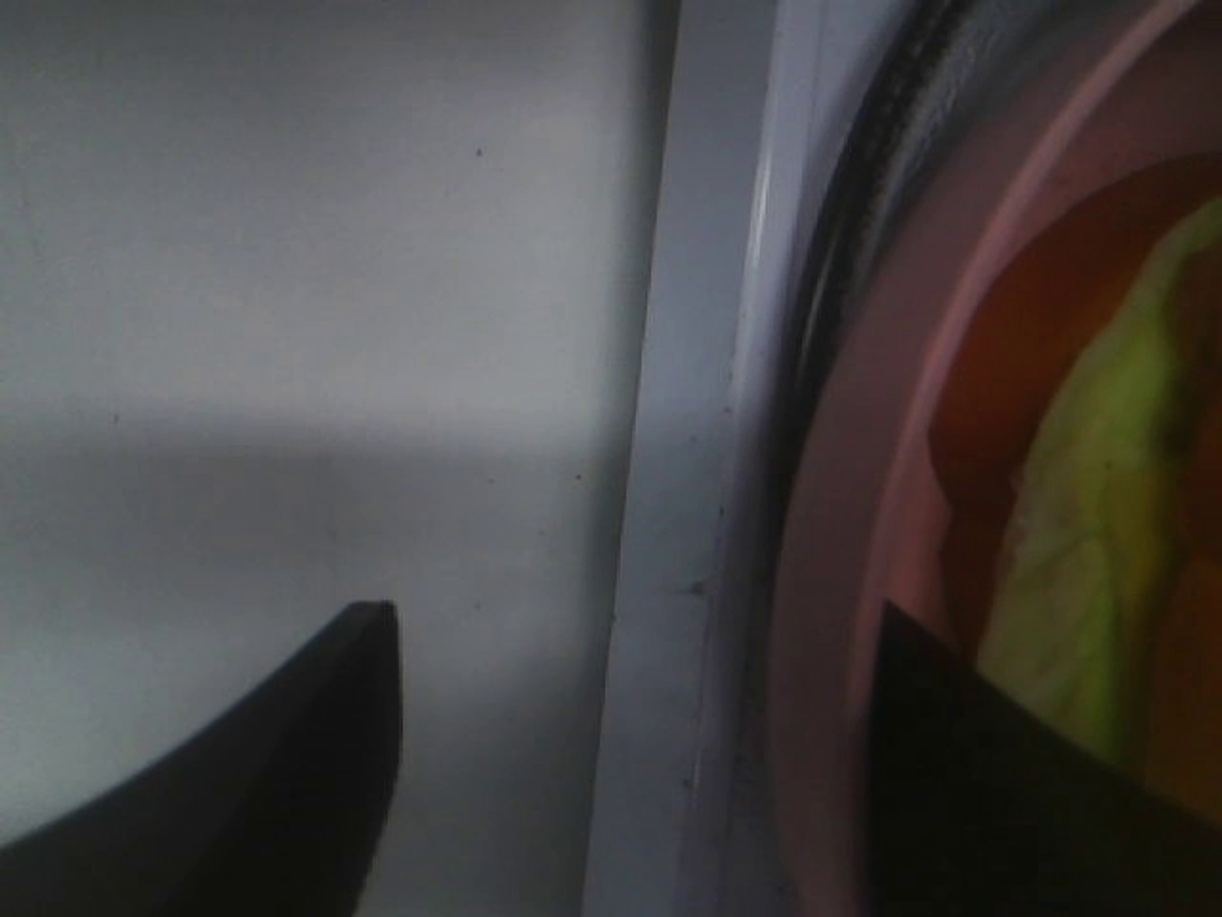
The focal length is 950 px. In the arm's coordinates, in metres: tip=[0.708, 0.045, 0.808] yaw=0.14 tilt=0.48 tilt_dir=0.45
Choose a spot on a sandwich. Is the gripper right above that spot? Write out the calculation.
Sandwich: pixel (1093, 575)
Where the gripper would land: (453, 523)
Error right in the image ~ 0.068 m
Error up in the image ~ 0.006 m (measured parallel to the ground, though from here the point appears below the landing spot)
Image right, in the arm's axes = (cos(yaw), sin(yaw)) = (cos(0.14), sin(0.14)) = (0.990, 0.140)
Image up, in the arm's axes = (-sin(yaw), cos(yaw)) = (-0.140, 0.990)
Move = error right * image right + error up * image up = 0.068 * (0.990, 0.140) + 0.006 * (-0.140, 0.990) = (0.066, 0.015) m
Target = tip + move = (0.708, 0.045) + (0.066, 0.015) = (0.774, 0.060) m
Distance to move = sqrt(0.066**2 + 0.015**2) = 0.068 m
Lined up (within 0.02 m)? 0.068 >= 0.02, so no
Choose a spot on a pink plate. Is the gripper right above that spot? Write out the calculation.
Pink plate: pixel (854, 575)
Where the gripper would land: (453, 523)
Error right in the image ~ 0.024 m
Error up in the image ~ 0.014 m (measured parallel to the ground, though from here the point appears below the landing spot)
Image right, in the arm's axes = (cos(yaw), sin(yaw)) = (cos(0.14), sin(0.14)) = (0.990, 0.140)
Image up, in the arm's axes = (-sin(yaw), cos(yaw)) = (-0.140, 0.990)
Move = error right * image right + error up * image up = 0.024 * (0.990, 0.140) + 0.014 * (-0.140, 0.990) = (0.022, 0.017) m
Target = tip + move = (0.708, 0.045) + (0.022, 0.017) = (0.730, 0.062) m
Distance to move = sqrt(0.022**2 + 0.017**2) = 0.028 m
Lined up (within 0.02 m)? 0.028 >= 0.02, so no
